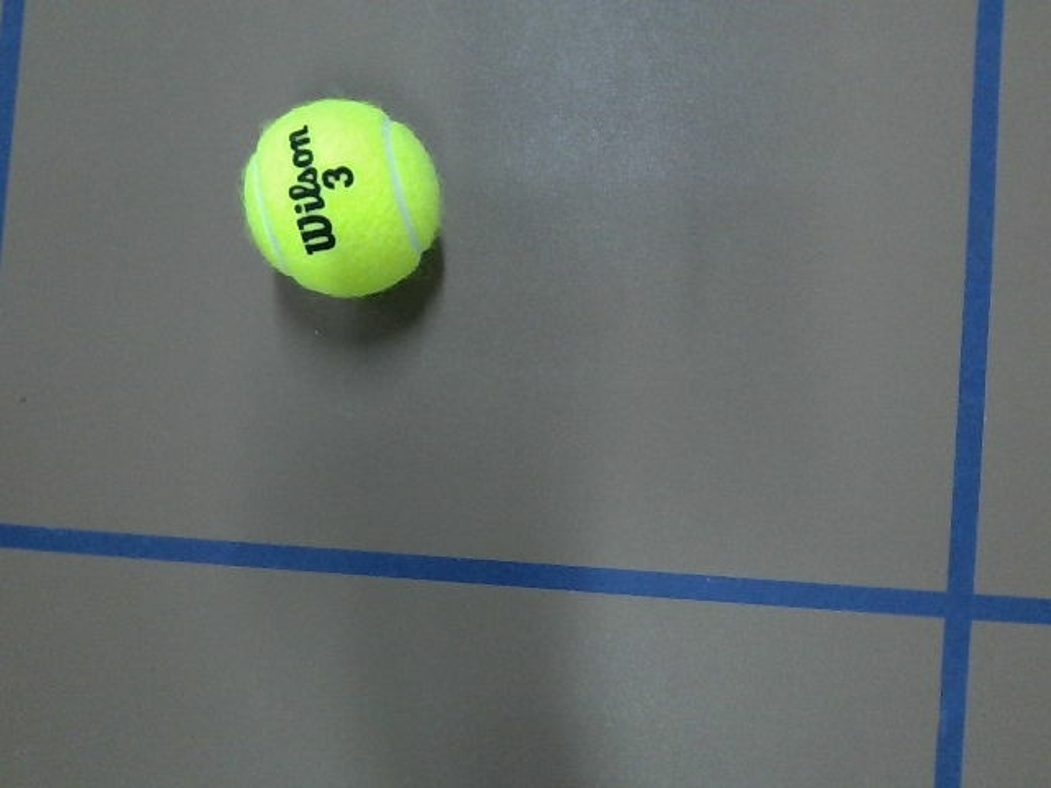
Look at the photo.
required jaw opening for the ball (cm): 6.5
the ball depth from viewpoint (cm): 24.5
